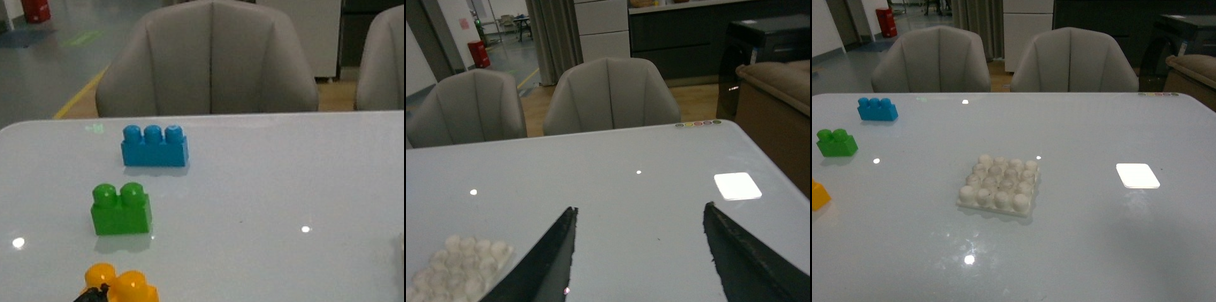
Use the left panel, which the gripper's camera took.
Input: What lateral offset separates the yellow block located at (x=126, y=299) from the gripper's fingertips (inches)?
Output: 4.3 to the left
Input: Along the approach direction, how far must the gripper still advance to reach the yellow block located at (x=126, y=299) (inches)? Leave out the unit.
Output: 8.6
